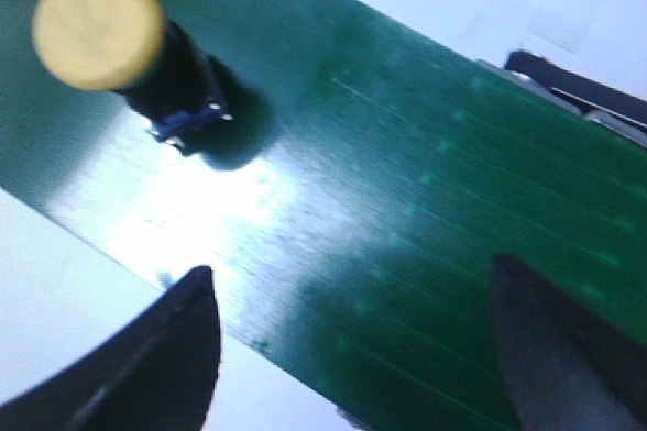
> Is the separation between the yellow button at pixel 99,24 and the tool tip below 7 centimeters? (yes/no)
no
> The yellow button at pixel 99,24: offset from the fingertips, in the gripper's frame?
left by 7.4 centimeters, up by 5.1 centimeters and forward by 6.0 centimeters
